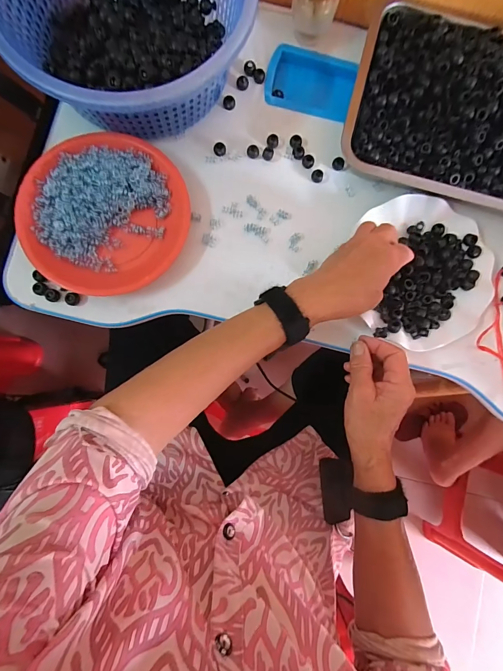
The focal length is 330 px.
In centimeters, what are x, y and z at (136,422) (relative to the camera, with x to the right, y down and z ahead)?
(-9.9, 7.5, 28.6)

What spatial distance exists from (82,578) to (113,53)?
48.3 centimetres

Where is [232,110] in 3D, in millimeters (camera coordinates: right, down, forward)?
(-24, -296, 449)

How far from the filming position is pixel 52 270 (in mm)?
390

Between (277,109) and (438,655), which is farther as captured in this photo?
(277,109)

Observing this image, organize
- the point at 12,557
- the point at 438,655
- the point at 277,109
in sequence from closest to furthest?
1. the point at 12,557
2. the point at 438,655
3. the point at 277,109

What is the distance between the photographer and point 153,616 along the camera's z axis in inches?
8.67

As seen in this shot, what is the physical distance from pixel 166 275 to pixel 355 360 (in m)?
0.248

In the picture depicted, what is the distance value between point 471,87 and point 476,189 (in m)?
0.112

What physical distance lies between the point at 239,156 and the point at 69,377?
0.905 meters

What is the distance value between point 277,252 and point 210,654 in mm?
387

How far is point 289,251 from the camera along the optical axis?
1.392ft

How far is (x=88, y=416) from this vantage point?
27.0 cm

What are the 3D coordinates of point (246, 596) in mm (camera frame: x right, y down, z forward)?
(-4, 222, 276)

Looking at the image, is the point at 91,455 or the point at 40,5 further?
the point at 40,5

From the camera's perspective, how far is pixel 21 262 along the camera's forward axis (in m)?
0.402

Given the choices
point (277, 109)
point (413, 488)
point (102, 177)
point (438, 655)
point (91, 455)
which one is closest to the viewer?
point (91, 455)

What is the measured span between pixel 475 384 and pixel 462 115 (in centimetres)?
31.7

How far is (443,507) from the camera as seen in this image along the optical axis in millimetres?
910

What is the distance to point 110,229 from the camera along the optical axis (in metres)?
0.416

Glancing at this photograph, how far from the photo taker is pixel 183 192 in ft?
1.343

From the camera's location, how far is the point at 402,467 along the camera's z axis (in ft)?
3.309
